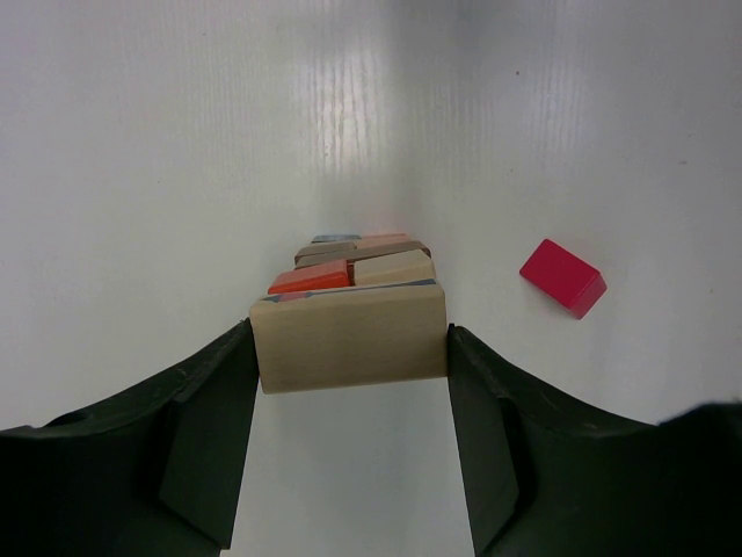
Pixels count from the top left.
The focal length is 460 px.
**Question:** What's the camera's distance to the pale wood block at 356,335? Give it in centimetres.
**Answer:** approximately 13.7 cm

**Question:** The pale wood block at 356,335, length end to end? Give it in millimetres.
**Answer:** approximately 58 mm

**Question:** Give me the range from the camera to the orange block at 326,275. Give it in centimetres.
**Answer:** approximately 16.8 cm

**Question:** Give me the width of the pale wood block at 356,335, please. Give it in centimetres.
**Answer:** approximately 3.0 cm

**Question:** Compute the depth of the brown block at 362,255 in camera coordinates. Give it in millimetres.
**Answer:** approximately 200 mm

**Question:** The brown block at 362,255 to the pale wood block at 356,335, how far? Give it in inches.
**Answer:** approximately 2.7 in

